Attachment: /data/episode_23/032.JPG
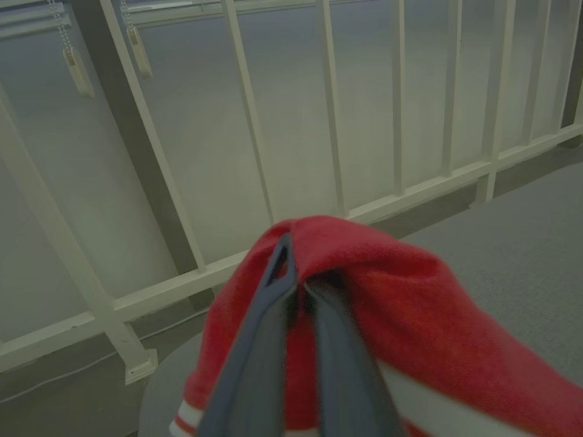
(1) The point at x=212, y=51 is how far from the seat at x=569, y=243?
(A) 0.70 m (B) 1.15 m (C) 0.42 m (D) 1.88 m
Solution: (A) 0.70 m
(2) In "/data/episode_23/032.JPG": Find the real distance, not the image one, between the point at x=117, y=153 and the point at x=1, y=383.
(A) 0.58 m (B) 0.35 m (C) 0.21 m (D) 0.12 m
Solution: (A) 0.58 m
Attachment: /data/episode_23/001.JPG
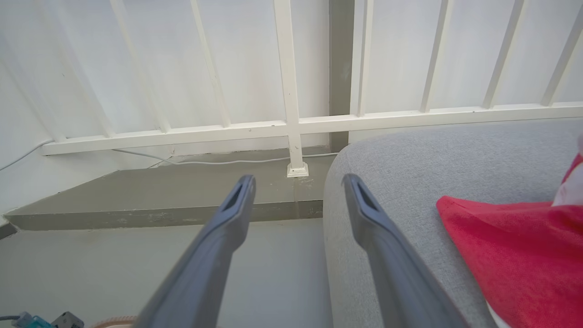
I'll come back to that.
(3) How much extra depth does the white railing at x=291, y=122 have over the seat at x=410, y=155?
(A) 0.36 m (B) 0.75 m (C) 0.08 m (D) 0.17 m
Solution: (A) 0.36 m
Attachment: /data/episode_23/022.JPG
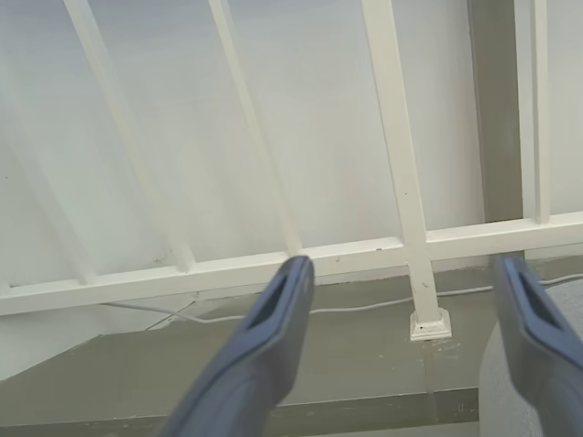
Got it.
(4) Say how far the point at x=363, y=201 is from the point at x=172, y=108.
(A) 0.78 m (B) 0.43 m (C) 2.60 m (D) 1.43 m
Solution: (B) 0.43 m
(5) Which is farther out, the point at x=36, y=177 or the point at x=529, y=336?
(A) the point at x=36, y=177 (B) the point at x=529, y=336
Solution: (A) the point at x=36, y=177
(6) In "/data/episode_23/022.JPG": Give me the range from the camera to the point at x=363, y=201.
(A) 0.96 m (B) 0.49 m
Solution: (A) 0.96 m
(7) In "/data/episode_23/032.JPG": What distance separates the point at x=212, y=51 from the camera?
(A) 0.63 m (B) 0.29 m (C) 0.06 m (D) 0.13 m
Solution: (A) 0.63 m
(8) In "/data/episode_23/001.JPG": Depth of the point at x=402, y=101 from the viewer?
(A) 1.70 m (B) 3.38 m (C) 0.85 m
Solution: (C) 0.85 m
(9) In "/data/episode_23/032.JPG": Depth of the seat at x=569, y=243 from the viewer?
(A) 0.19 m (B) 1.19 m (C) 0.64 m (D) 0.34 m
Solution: (D) 0.34 m
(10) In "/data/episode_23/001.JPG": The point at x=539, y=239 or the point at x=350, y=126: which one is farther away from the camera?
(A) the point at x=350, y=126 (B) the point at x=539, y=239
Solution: (A) the point at x=350, y=126
